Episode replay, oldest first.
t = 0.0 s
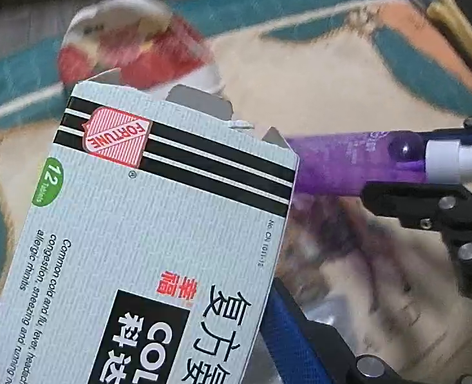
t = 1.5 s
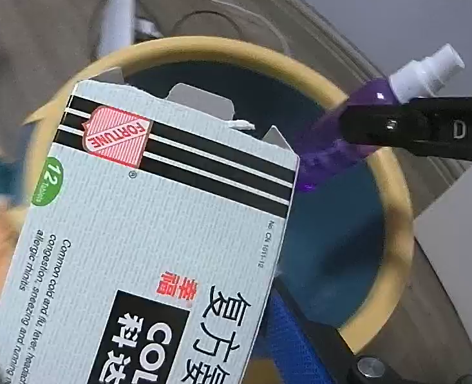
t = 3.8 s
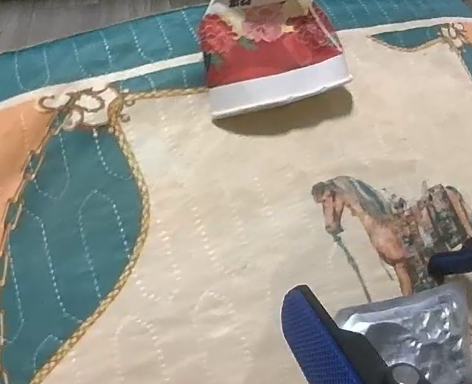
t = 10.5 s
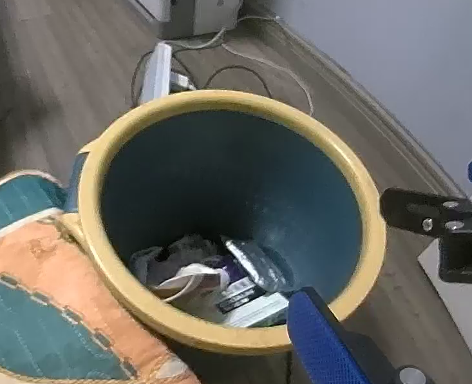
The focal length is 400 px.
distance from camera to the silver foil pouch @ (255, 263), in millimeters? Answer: 460 mm
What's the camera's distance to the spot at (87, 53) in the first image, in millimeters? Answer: 208 mm
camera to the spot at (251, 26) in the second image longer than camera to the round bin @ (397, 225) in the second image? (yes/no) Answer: yes
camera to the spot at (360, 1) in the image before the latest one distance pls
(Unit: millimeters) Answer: 292 mm
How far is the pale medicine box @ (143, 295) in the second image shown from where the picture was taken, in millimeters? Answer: 97 mm
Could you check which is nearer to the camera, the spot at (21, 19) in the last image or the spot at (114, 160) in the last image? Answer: the spot at (114, 160) in the last image
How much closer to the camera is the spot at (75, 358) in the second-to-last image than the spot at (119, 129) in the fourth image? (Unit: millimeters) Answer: 178 mm
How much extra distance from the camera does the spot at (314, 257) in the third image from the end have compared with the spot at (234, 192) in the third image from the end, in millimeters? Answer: 250 mm
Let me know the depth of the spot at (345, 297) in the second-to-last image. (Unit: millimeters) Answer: 196 mm
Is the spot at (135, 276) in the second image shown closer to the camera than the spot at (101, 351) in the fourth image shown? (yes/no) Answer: yes
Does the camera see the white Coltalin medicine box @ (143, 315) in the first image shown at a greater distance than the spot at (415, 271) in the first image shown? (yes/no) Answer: no
